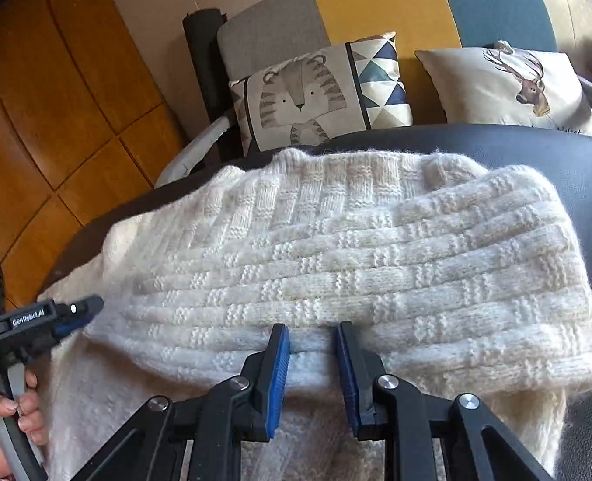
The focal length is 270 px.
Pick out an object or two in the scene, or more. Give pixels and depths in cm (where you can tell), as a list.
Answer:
- cream knitted sweater (358, 251): 13.6 cm
- tiger cushion (306, 98): 64.5 cm
- deer cushion (511, 85)

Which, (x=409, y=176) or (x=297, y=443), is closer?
(x=297, y=443)

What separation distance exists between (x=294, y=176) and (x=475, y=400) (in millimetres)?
209

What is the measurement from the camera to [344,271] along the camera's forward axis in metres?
0.130

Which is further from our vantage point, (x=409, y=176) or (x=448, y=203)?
(x=409, y=176)

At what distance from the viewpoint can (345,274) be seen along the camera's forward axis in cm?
12.9

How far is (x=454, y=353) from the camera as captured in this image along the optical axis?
0.269ft

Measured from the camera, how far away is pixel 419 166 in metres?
0.177

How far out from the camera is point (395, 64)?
55.6 cm

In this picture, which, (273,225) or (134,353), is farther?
(273,225)

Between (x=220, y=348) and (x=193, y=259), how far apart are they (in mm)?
87

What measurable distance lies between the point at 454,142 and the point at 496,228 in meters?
0.168

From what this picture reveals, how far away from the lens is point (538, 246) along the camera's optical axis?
8.2 centimetres

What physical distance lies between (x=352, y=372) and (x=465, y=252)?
7.8 centimetres

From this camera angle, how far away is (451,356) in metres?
0.082

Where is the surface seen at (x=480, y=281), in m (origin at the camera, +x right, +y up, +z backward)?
(0.079, -0.016, -0.095)

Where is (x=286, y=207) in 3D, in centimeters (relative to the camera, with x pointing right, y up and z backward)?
(-0.7, 2.6, -20.9)

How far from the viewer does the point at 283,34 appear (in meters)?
0.660
